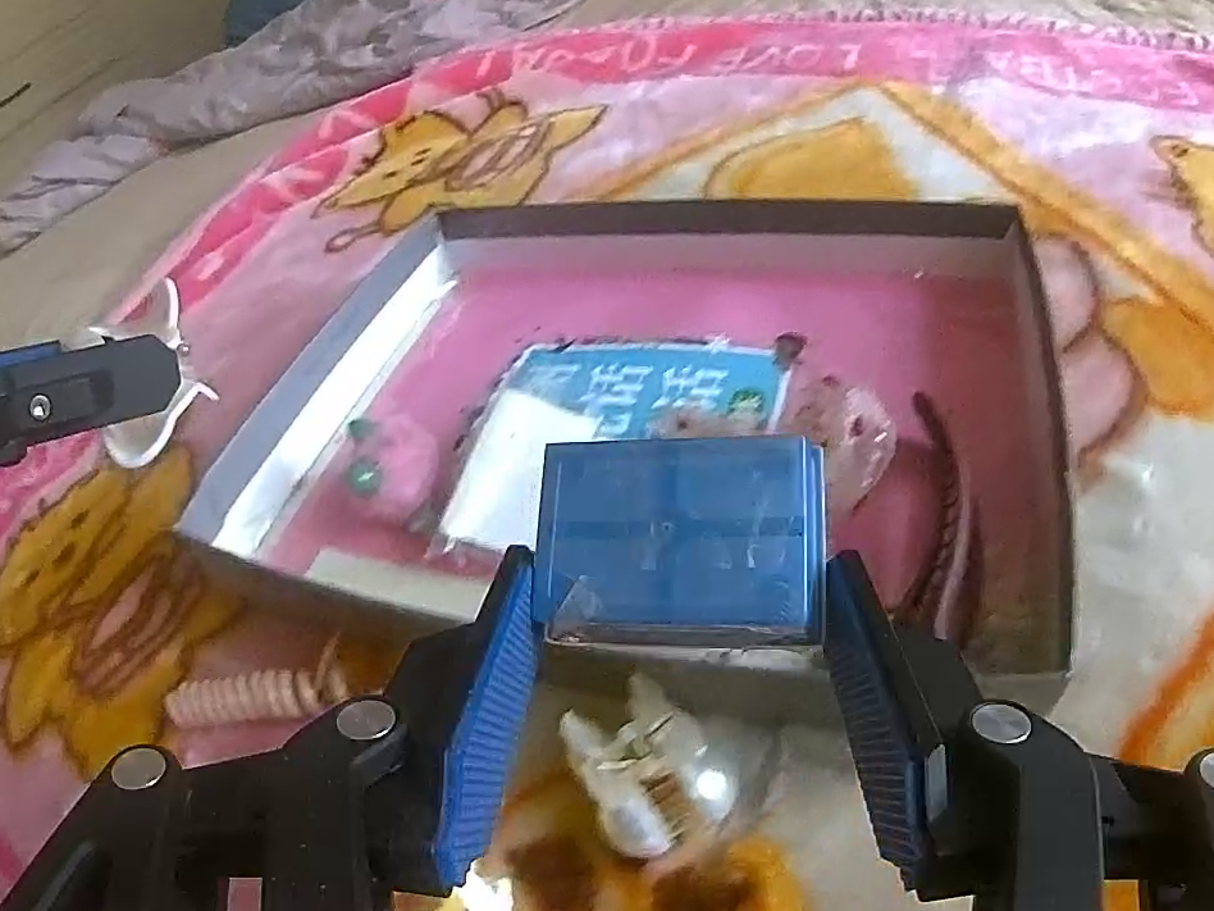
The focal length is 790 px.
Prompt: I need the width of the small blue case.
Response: Approximately 4.0 cm

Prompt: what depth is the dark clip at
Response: Approximately 20.5 cm

